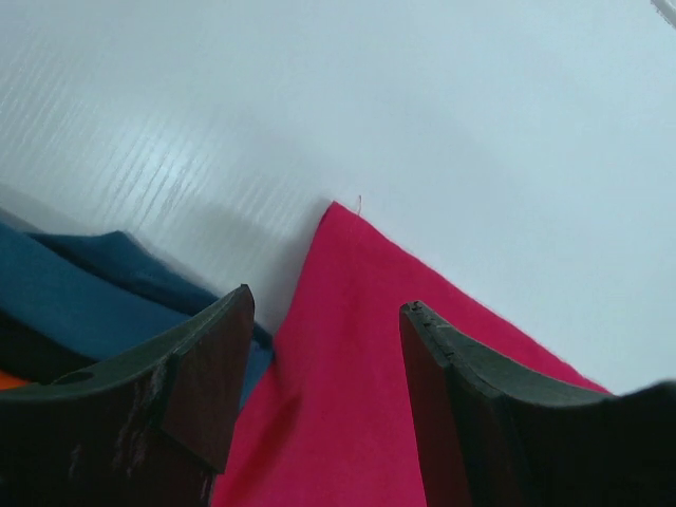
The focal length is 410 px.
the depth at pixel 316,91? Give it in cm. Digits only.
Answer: 21.4
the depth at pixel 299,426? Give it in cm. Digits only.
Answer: 22.3
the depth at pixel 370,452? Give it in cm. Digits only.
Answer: 23.9
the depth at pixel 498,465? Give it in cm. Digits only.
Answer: 6.2
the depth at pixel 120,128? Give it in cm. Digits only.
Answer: 19.1
